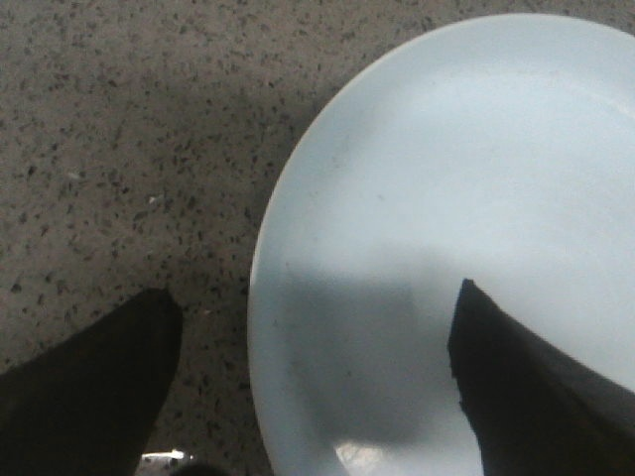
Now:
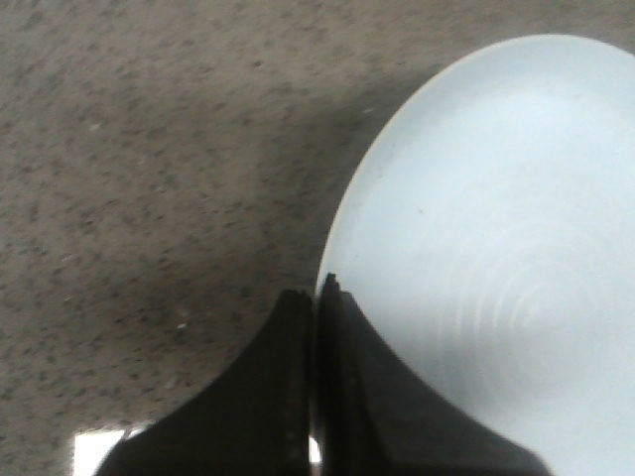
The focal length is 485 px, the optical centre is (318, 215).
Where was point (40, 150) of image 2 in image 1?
[132, 66]
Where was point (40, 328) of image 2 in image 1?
[109, 283]
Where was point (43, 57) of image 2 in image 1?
out of view
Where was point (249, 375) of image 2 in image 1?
on the gripper
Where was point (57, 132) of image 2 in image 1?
[154, 48]
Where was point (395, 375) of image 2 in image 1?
on the gripper
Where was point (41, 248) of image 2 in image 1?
[121, 185]
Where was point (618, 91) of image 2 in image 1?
out of view
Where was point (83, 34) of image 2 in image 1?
out of view
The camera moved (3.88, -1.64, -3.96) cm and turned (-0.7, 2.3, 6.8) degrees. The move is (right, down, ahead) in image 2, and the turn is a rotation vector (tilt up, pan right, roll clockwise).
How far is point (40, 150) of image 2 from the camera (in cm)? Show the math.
Same point in image 1: (132, 66)
Lens distortion: small
Without the rotation = (132, 66) rotated by (0.7, -2.3, -6.8) degrees = (91, 82)
Parallax in y = 82 - 150 = -68 px
Pixels from centre = 82 - 215 = -133 px
Depth = (focal length * move down - pixels from centre * move ahead) / parallax = (485 * (-1.64) - (-133) * (-3.96)) / (-68) = (-795.4 - 526.68) / (-68) = -1322.08 / (-68) = 19.4 cm
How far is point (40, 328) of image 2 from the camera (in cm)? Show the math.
Same point in image 1: (109, 283)
Lens distortion: small
Without the rotation = (109, 283) rotated by (0.7, -2.3, -6.8) degrees = (95, 304)
Parallax in x = 95 - 40 = 55 px
Pixels from centre = 95 - 318 = -223 px
Depth = (focal length * move right - pixels from centre * move ahead) / parallax = (485 * 3.88 - (-223) * (-3.96)) / 55 = (1881.8 - 883.08) / 55 = 998.72 / 55 = 18.2 cm
